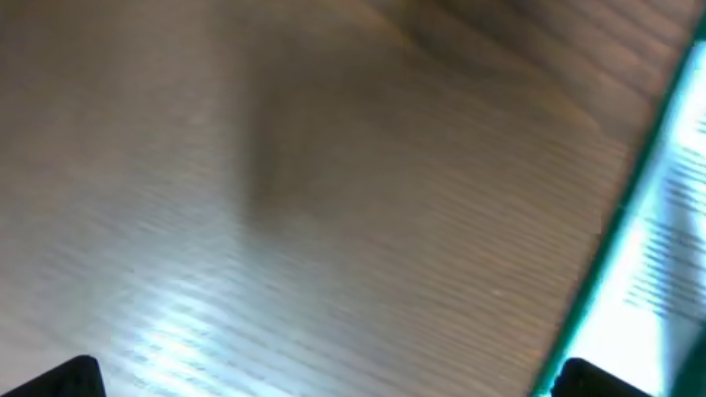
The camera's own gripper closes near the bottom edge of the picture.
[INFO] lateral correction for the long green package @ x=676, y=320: right
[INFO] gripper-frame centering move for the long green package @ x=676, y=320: 15.3 centimeters right, 5.7 centimeters down
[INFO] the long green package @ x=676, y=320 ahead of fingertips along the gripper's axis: 9.2 centimeters
